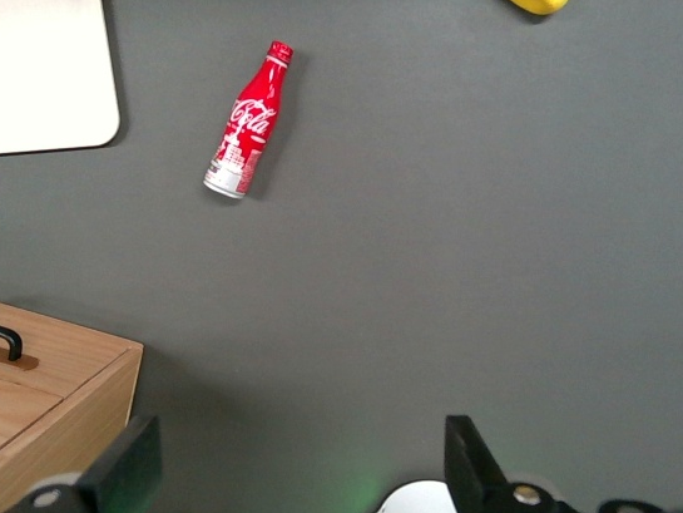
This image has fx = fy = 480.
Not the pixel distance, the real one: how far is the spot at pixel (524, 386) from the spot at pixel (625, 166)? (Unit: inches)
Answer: 12.5 in
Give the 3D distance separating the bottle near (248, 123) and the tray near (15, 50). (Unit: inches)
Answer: 12.5 in
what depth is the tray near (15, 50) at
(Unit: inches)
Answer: 23.1 in
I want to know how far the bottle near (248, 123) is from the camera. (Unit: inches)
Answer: 21.8 in
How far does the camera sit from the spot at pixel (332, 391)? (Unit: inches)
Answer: 26.5 in
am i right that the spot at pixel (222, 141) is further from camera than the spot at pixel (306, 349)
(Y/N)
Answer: N
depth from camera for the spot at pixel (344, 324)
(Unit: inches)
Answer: 25.8 in
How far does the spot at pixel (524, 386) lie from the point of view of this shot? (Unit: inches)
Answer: 26.5 in
